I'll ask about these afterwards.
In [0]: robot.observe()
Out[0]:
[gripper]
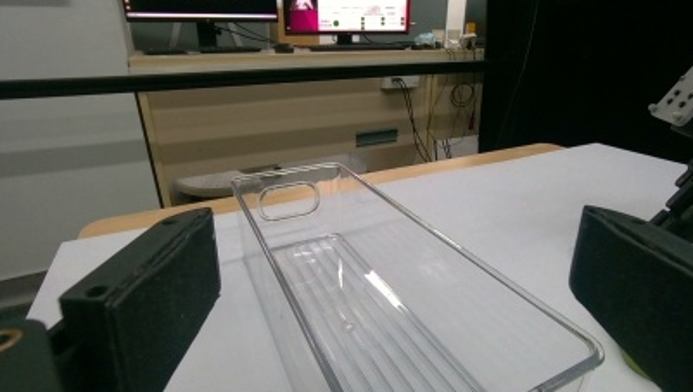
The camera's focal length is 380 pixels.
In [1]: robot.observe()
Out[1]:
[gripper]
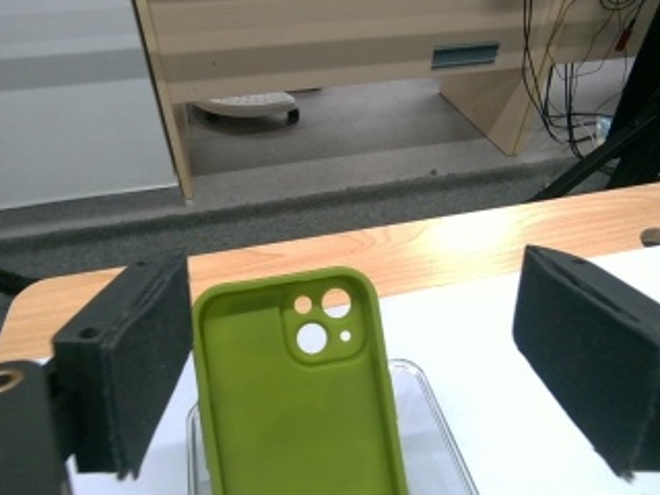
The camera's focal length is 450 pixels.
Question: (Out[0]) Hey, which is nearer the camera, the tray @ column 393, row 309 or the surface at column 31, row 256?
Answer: tray @ column 393, row 309

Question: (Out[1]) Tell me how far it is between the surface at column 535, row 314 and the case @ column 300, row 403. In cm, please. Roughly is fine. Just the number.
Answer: 12

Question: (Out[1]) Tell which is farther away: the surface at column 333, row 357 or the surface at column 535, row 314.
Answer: surface at column 333, row 357

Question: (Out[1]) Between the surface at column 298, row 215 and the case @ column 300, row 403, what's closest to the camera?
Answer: case @ column 300, row 403

